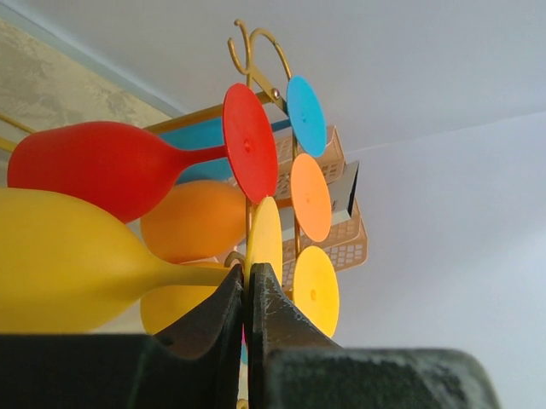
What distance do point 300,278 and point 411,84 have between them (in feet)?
1.952

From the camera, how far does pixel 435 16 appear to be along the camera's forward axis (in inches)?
21.11

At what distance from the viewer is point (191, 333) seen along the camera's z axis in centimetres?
7.8

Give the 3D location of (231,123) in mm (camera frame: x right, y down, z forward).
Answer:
(-23, -45, 205)

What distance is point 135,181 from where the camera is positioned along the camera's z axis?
9.61 inches

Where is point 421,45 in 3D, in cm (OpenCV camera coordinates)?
(24.6, -26.3, 60.3)

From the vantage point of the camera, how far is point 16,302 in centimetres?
12.7

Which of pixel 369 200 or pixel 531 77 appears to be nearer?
pixel 531 77

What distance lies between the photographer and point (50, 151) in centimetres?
24.3

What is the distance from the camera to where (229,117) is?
8.04 inches

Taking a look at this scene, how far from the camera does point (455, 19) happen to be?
54.4cm

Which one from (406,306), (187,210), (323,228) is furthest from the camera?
(406,306)

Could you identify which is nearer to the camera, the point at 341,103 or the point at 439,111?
the point at 341,103

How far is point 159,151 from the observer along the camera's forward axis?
0.825 feet

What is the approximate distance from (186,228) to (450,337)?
0.822 meters

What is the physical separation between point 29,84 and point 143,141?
31.8cm

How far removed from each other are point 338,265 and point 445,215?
0.319 meters
